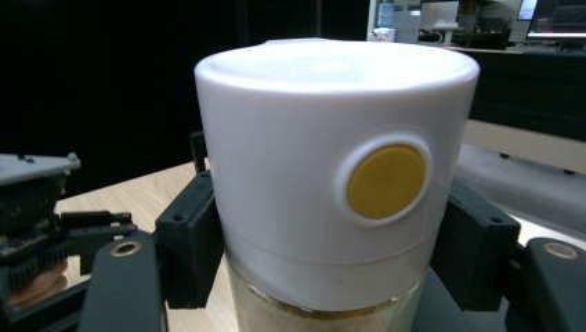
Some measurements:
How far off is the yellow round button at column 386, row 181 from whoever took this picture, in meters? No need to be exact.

0.05 metres, roughly.

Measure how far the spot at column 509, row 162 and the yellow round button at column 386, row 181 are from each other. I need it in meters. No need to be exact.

I get 2.48 metres.

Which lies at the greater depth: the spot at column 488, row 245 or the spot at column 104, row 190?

Probably the spot at column 104, row 190.

